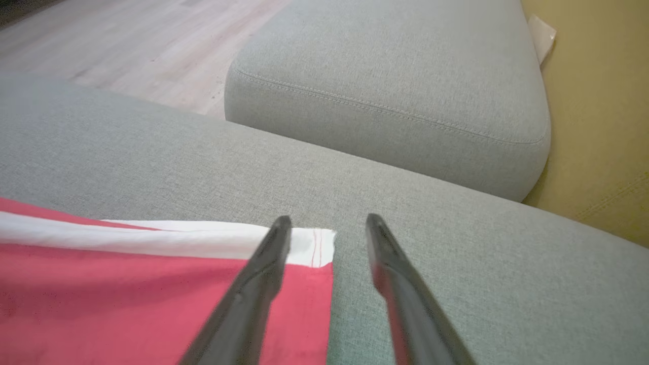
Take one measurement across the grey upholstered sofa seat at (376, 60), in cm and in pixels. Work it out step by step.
Actual size ~ 49.8 cm
Endpoints: (262, 29), (547, 108)
Size in the image = sqrt((547 - 262)**2 + (108 - 29)**2) = 296 px
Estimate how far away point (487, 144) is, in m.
0.352
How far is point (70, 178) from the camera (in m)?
0.229
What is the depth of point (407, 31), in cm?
43.6
